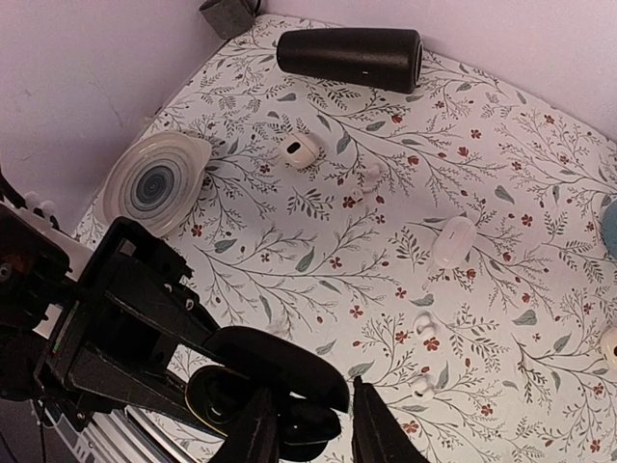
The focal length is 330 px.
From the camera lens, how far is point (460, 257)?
0.342 m

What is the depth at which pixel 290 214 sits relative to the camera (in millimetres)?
416

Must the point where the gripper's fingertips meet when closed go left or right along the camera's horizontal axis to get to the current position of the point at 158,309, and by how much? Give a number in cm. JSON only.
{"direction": "left", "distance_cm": 6.4}

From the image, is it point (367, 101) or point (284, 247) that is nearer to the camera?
point (284, 247)

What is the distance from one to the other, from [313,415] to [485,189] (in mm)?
387

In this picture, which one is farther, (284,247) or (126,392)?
(284,247)

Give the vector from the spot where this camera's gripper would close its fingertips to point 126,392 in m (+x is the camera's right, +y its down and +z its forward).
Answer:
(-0.075, 0.013, 0.014)

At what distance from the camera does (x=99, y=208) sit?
1.490ft

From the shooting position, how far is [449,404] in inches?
11.87

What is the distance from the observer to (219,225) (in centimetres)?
43.0

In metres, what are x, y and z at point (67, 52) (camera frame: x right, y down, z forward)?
(-0.393, -0.287, 0.377)

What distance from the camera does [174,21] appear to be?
0.521 metres

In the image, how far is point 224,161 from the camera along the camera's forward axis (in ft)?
1.532

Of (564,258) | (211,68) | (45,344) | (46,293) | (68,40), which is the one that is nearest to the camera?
(46,293)

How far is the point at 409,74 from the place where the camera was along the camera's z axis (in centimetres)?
39.3

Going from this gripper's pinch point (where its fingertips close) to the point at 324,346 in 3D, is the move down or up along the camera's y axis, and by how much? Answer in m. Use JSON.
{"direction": "down", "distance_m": 0.078}

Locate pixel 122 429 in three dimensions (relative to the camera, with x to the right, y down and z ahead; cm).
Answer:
(-25.6, 27.4, 34.3)

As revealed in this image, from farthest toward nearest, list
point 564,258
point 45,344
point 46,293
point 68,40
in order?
point 68,40 → point 564,258 → point 45,344 → point 46,293

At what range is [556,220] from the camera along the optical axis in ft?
1.145

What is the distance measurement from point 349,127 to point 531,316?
13.68 inches

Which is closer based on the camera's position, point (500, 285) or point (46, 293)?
point (46, 293)

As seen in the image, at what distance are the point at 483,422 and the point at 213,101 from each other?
2.001 ft

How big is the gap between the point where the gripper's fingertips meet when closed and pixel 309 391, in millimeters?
3

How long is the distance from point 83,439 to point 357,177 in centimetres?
55.9

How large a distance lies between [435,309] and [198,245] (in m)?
0.309

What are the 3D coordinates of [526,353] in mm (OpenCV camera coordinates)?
(250, 142, 303)

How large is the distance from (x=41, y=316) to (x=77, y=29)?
1.731 ft
